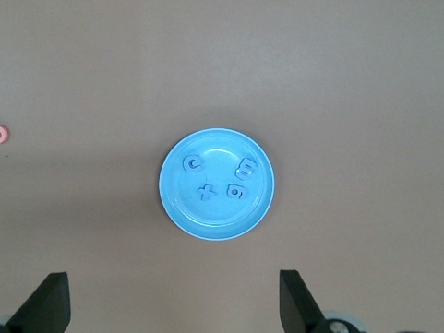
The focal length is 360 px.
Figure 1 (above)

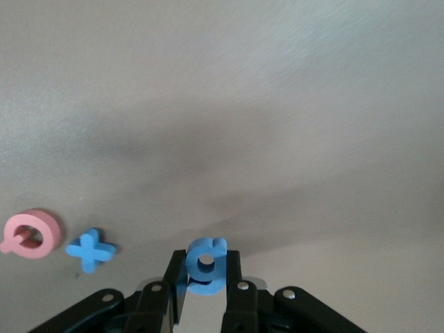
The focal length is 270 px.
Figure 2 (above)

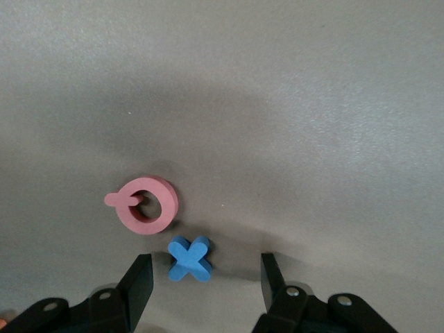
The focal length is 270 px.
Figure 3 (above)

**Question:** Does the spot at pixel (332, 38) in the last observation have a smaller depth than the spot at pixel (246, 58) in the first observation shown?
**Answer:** yes

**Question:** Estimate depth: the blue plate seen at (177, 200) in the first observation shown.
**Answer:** 63.3 cm

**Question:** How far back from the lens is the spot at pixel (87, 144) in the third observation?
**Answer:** 14.8 cm

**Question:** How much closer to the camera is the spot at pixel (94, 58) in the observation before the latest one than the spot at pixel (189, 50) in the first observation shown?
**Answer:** 44.5 cm

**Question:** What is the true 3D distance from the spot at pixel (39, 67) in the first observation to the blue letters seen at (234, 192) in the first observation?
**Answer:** 40.1 cm

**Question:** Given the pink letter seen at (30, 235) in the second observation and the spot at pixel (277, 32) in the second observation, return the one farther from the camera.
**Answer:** the pink letter seen at (30, 235) in the second observation

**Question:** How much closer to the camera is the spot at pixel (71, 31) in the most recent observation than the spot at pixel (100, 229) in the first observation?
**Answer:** 50.6 cm

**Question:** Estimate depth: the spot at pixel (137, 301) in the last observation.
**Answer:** 12.8 cm

